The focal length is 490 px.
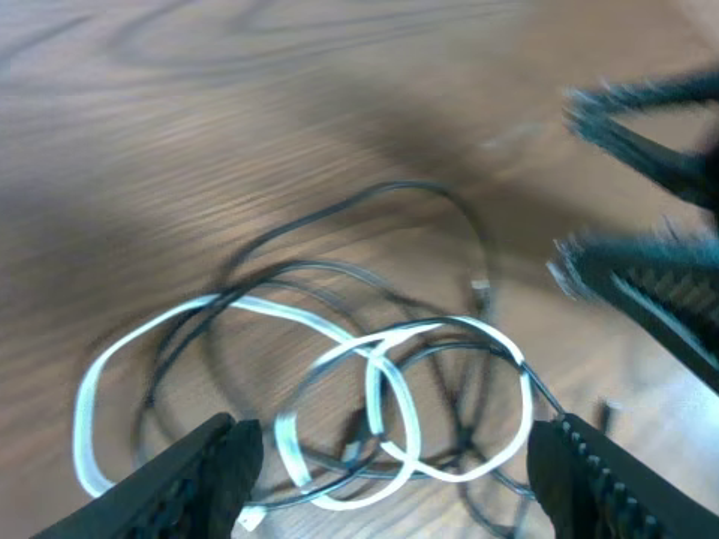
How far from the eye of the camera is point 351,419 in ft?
1.075

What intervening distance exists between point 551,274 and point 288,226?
0.236 m

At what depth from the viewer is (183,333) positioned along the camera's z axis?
32.1 cm

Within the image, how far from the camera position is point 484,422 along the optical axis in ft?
1.157

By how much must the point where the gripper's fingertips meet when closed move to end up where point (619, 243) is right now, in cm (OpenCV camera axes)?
(7.0, -4.2, 4.3)

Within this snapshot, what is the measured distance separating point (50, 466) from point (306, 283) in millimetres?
182

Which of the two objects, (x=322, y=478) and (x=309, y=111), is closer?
(x=322, y=478)

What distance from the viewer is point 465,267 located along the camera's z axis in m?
0.403

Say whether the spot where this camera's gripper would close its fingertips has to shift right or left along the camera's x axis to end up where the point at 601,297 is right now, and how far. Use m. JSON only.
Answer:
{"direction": "right", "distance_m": 0.072}

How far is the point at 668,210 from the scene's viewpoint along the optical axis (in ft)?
1.679

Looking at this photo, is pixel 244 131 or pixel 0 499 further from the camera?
pixel 244 131

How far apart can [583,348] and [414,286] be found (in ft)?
0.529

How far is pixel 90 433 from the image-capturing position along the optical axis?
0.937 feet

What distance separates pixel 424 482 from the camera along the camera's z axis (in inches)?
12.75

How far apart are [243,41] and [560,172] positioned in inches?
12.95

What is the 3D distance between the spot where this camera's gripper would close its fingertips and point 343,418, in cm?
24.1

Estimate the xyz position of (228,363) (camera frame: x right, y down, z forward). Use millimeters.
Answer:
(-84, 60, 322)

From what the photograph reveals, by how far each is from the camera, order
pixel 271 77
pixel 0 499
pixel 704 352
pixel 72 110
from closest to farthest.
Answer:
pixel 704 352 < pixel 0 499 < pixel 72 110 < pixel 271 77

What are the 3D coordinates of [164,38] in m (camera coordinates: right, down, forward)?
(-0.161, -0.191, 0.413)

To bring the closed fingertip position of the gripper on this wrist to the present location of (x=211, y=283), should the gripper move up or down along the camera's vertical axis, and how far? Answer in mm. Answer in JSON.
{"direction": "up", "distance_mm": 24}

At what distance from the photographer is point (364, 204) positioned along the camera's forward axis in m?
0.400

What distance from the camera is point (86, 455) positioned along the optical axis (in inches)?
11.05

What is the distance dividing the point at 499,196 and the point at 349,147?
0.146 metres

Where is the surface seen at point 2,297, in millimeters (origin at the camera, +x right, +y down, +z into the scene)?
(-210, 16, 302)

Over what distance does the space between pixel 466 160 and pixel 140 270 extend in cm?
29.3

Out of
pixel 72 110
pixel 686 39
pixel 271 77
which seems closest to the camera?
pixel 72 110

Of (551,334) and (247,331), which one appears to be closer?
(247,331)
